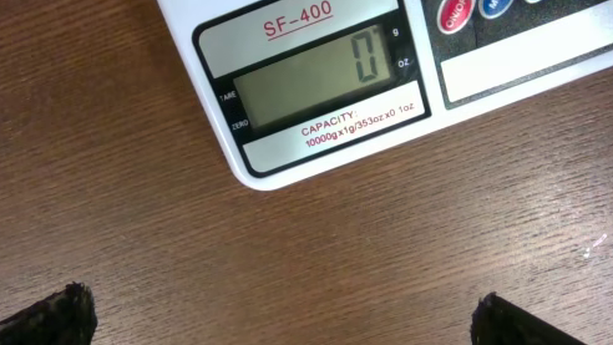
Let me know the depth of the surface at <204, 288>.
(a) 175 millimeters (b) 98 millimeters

(a)

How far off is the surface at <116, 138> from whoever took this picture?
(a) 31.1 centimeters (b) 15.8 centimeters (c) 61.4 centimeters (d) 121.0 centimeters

(b)

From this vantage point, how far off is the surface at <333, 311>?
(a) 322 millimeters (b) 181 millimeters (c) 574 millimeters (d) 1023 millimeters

(b)

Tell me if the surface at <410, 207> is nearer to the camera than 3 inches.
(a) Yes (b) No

(b)

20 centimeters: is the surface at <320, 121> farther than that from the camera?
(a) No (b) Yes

(a)

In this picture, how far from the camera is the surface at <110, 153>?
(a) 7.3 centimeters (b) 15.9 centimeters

(b)

